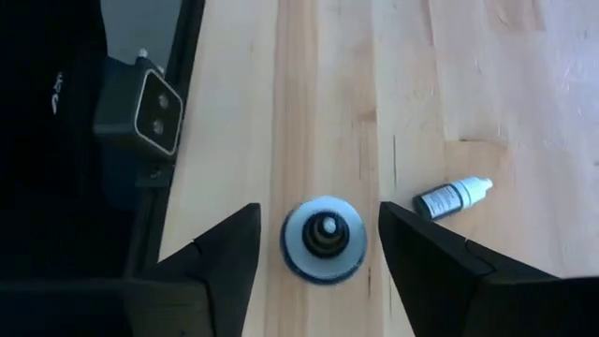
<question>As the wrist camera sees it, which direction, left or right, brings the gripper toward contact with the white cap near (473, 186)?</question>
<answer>right</answer>
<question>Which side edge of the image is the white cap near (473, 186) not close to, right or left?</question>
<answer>left</answer>
